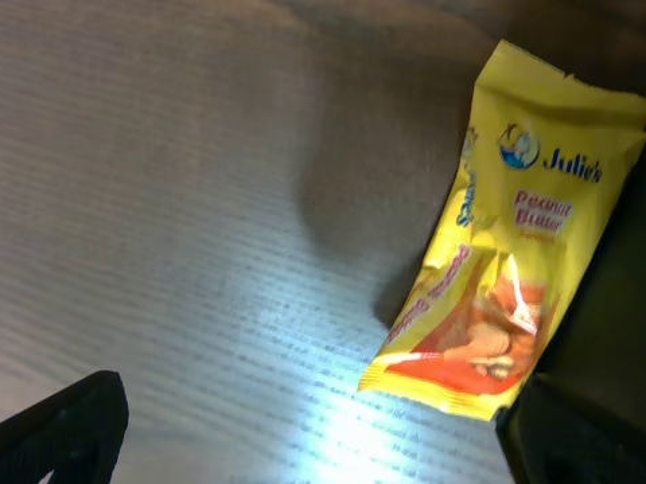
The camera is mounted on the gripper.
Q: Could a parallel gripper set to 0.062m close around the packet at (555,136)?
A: Yes.
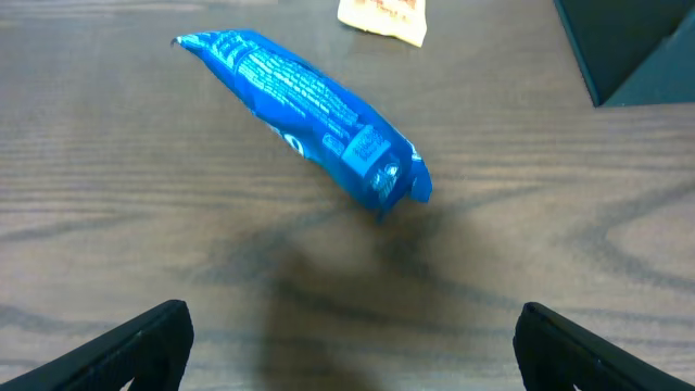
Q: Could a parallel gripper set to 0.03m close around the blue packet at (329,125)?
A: No.
